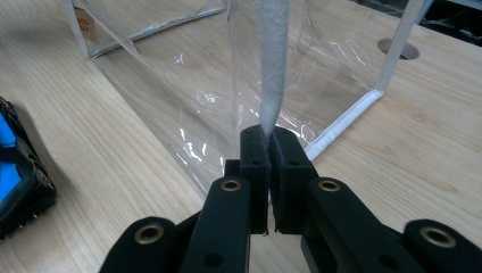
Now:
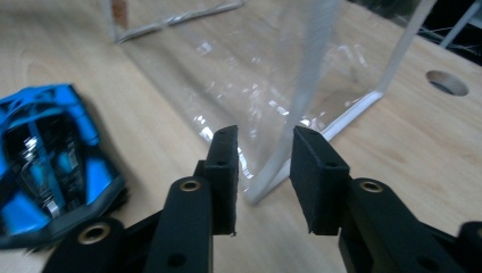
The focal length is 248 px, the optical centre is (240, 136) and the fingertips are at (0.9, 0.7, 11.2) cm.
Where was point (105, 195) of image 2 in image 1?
[8, 195]
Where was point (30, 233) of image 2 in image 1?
out of view
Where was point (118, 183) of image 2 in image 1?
[28, 182]
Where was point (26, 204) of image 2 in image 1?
out of view
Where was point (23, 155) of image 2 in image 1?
out of view
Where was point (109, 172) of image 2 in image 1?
[19, 174]
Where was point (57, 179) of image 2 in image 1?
out of view
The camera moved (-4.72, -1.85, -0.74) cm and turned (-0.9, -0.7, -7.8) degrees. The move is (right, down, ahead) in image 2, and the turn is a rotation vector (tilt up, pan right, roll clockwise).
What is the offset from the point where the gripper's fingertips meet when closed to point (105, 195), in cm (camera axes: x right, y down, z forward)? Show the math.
Match in image 1: (8, 195)
Lens distortion: small
Corrected for the turn = (8, 195) rotated by (0.9, 0.7, 7.8) degrees = (9, 159)
Disparity in x = 9 − 105 = -96 px
Pixels from centre = 9 − 240 = -231 px
Depth = (focal length × move right − pixels from centre × move ahead) ÷ disparity = (248 × (-4.72) − (-231) × (-0.74)) ÷ (-96) = (-1170.56 − 170.94) ÷ (-96) = -1341.5 ÷ (-96) = 14.0 cm
Right of the camera = (x − centre x) × depth ÷ focal length = (105 − 240) × 14.0 ÷ 248 = -7.6 cm
Down from the camera = (y − centre y) × depth ÷ focal length = (195 − 136) × 14.0 ÷ 248 = 3.3 cm
From the fingertips = (right, down, depth) − fingertips = (-7.6, 3.3, 14.0) − (0.9, 0.7, 11.2) = (-8.5, 2.6, 2.8) cm
Between the fingers? no
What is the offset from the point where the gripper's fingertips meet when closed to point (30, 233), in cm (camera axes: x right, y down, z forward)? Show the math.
Match in image 1: out of view, so can't triangulate
Depth by eye ≈ 13.1 cm
Right of the camera = (x − centre x) × depth ÷ focal length = (30 − 240) × 13.1 ÷ 248 = -11.1 cm
Down from the camera = (y − centre y) × depth ÷ focal length = (233 − 136) × 13.1 ÷ 248 = 5.1 cm
From the fingertips = (right, down, depth) − fingertips = (-11.1, 5.1, 13.1) − (0.9, 0.7, 11.2) = (-12.0, 4.4, 1.9) cm
Between the fingers? no
